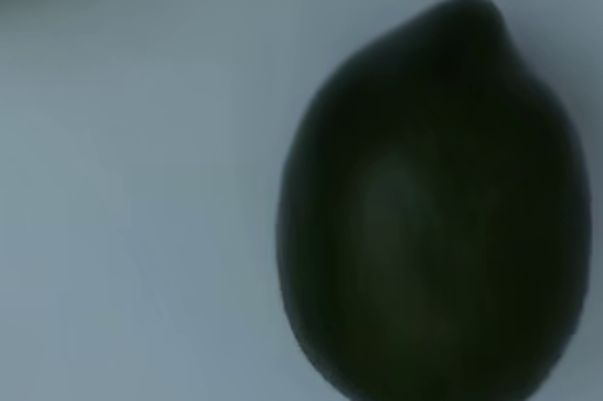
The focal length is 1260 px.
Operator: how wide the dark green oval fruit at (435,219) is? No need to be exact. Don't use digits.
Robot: Six centimetres
